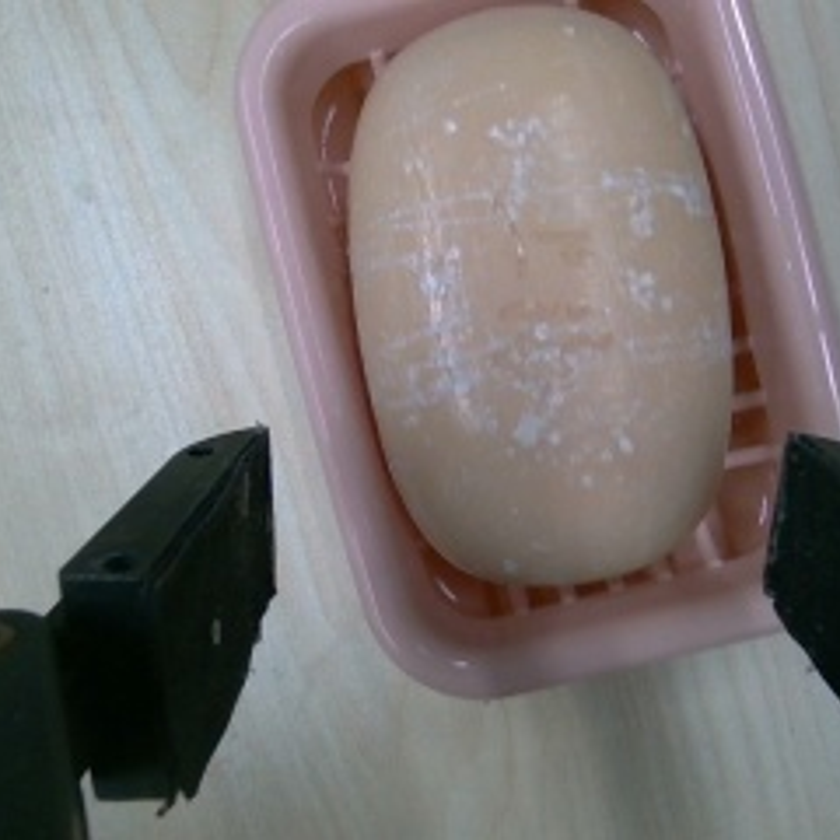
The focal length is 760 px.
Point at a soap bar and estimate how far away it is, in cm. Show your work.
Pixel: (537, 271)
Endpoints: (355, 314), (721, 277)
Span in the image = √((721 − 355)² + (314 − 277)²) = 368 px
True span ≈ 5.4 cm
Distance from the camera = focal length × true span ÷ span in the image = 760 × 5.4 ÷ 368 = 11.2 cm
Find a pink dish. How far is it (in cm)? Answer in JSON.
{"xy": [491, 638], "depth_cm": 12.7}
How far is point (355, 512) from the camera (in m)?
0.124
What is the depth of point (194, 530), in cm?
7.6
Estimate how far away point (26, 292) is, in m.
0.158
